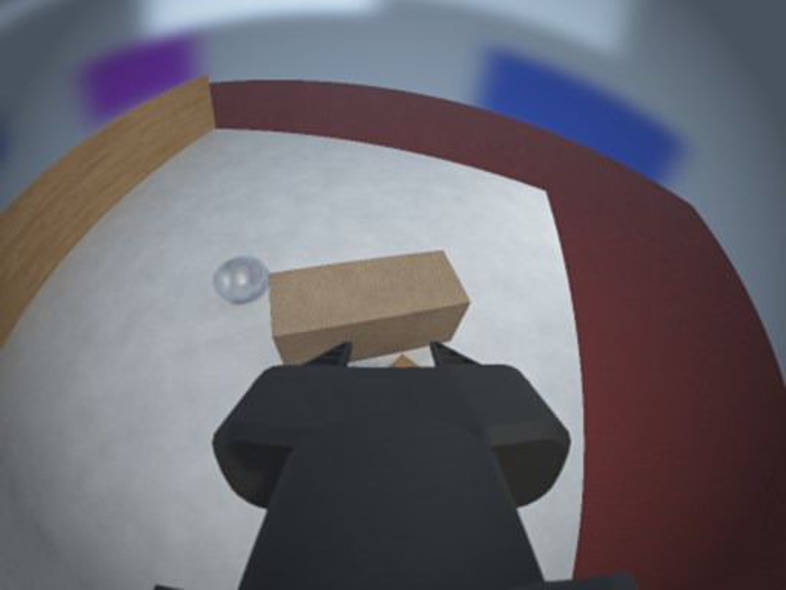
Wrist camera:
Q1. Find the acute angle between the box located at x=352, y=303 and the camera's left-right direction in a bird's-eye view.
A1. Approximately 16°.

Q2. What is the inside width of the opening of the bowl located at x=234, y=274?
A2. Approximately 8 centimeters.

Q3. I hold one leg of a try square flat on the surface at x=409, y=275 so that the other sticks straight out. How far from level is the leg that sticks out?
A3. Approximately 90°.

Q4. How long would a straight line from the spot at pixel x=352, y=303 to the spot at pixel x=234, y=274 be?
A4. Approximately 25 centimeters.

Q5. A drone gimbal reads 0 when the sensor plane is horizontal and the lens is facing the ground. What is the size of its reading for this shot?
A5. Approximately 39°.

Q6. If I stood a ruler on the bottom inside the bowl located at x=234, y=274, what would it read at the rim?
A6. Approximately 4 centimeters.

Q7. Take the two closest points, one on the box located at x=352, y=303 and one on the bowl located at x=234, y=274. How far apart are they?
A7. Approximately 4 centimeters.

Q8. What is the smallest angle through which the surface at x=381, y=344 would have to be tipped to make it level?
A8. Approximately 90°.

